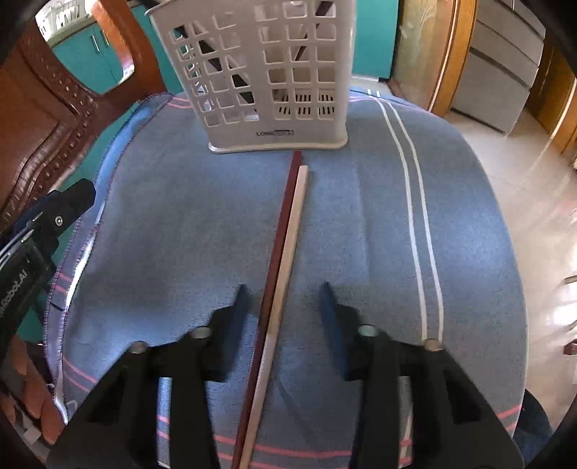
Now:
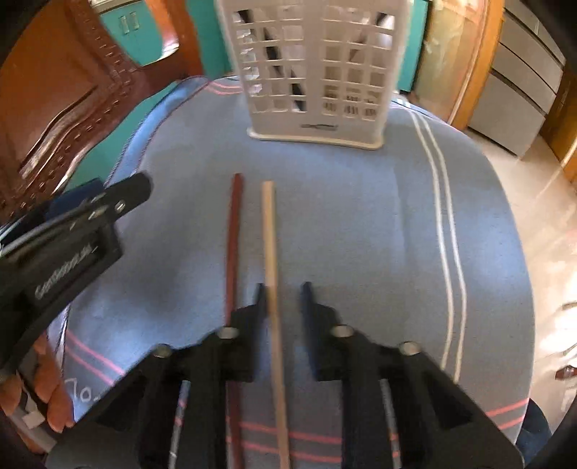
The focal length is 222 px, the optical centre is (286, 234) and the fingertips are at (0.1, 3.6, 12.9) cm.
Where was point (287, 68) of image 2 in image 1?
[231, 78]
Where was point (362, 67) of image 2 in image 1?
[308, 64]
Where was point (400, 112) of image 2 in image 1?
[368, 104]
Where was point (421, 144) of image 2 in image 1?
[390, 136]
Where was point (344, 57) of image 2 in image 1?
[287, 56]
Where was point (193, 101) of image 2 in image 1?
[155, 120]
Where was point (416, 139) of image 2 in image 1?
[385, 130]
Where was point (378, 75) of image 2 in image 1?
[328, 70]
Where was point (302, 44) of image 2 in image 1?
[242, 51]
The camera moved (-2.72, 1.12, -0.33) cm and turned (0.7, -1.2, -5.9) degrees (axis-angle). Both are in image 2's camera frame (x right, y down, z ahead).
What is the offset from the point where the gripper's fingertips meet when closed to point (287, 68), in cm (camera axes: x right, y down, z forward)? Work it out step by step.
Match in image 1: (231, 78)
Lens distortion: too large to triangulate
Estimated depth ~ 13.9 cm
Right of the camera ~ 0.1 cm
Down from the camera ~ -13.0 cm
Offset = (right, down, depth) - fingertips = (0.1, -13.0, 13.9) - (0.1, 3.6, 12.9) = (0.0, -16.6, 1.0) cm
Is that point where the fingertips would close? no
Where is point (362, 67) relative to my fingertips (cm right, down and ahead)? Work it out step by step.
Match in image 1: (308, 64)
Lens distortion: too large to triangulate
Estimated depth ~ 12.5 cm
Right of the camera ~ 5.8 cm
Down from the camera ~ -12.6 cm
Offset = (right, down, depth) - fingertips = (5.8, -12.6, 12.5) - (0.1, 3.6, 12.9) = (5.7, -16.2, -0.4) cm
Is that point where the fingertips would close? no
